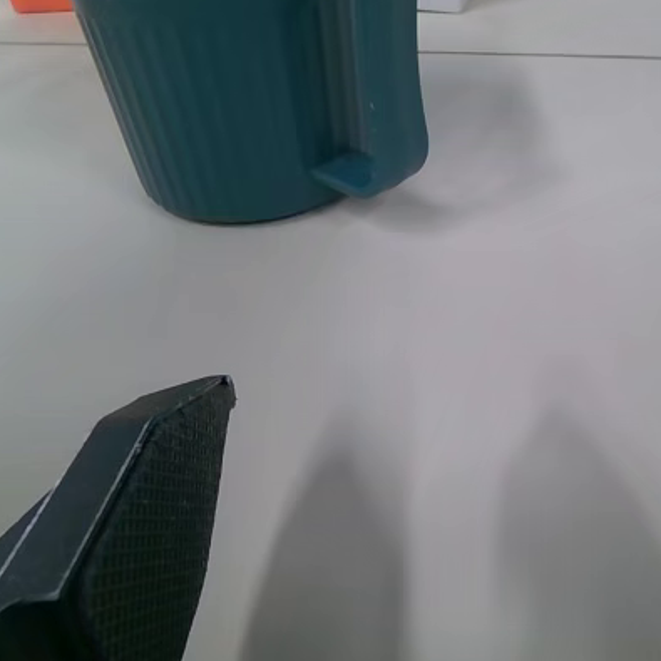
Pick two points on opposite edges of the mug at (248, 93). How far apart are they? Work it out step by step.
True span ≈ 8.5 cm
Endpoints: (107, 93), (420, 93)
Span in the image = 420 − 107 = 313 px
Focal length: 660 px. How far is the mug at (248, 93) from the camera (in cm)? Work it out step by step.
Distance from the camera = focal length × true span / span in the image = 660 × 8.5 / 313 = 17.9 cm
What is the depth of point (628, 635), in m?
0.11
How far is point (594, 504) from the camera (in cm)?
12.2
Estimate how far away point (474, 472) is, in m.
0.13
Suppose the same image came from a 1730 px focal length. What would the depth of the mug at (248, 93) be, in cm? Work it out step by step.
Distance from the camera = focal length × true span / span in the image = 1730 × 8.5 / 313 = 47.0 cm
